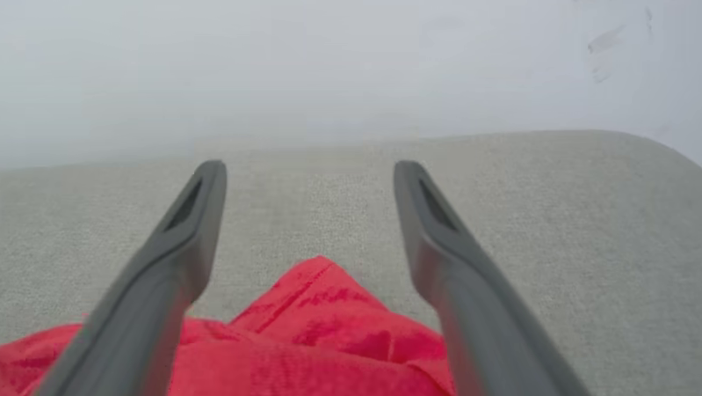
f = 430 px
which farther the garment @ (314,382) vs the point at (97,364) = garment @ (314,382)
